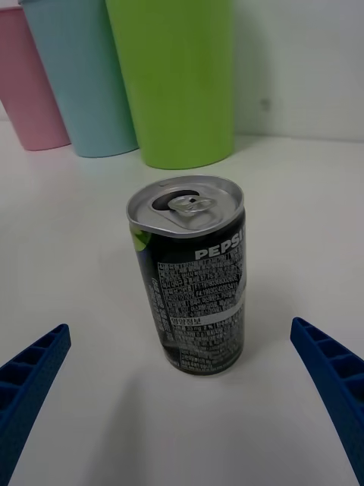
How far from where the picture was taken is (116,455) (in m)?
0.145

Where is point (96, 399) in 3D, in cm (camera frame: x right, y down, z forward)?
(-4.7, 8.8, 16.9)

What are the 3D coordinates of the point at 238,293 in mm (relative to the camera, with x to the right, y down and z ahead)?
(28, 23, 143)

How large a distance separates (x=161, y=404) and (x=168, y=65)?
352mm

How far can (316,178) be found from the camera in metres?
0.353

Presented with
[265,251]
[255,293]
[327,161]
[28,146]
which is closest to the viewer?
[255,293]

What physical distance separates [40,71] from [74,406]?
1.820 ft

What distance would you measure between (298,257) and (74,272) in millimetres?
193

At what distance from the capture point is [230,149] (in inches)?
17.42

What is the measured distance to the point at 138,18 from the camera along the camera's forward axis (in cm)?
32.5

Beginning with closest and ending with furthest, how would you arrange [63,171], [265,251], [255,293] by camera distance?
[255,293] < [265,251] < [63,171]

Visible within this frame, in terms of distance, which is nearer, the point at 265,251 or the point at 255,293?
the point at 255,293

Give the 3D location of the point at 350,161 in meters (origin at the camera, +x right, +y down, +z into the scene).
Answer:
(0.221, -0.108, 0.380)

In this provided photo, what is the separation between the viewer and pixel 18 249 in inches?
12.17

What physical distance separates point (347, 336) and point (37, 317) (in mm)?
216

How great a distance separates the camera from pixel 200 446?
14.3 centimetres

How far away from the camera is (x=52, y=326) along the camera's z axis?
217 millimetres

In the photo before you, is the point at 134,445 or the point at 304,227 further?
the point at 304,227

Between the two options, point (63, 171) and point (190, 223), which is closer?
point (190, 223)

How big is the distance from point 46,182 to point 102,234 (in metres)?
0.204

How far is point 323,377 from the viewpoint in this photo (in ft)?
0.357

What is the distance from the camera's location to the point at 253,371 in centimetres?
17.1

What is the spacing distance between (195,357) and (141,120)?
0.347 metres
